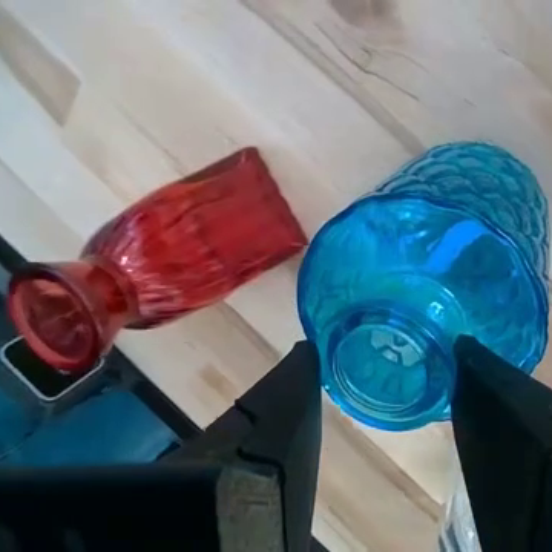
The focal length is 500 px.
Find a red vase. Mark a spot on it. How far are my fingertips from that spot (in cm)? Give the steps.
Where the fingertips would meet: at (386, 362), depth ~ 10.9 cm
Red vase: at (210, 230), depth ~ 18.8 cm
Forward = object depth - fingertip depth = 18.8 - 10.9 = 7.9 cm
Right of the fingertips ~ -5.9 cm
Down from the fingertips ~ -3.6 cm
Distance = sqrt(forward**2 + right**2 + down**2) = sqrt(7.9**2 + (-5.9)**2 + (-3.6)**2) = 10.5 cm
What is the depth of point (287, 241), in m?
0.22
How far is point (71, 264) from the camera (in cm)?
15.1
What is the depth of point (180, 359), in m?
0.30
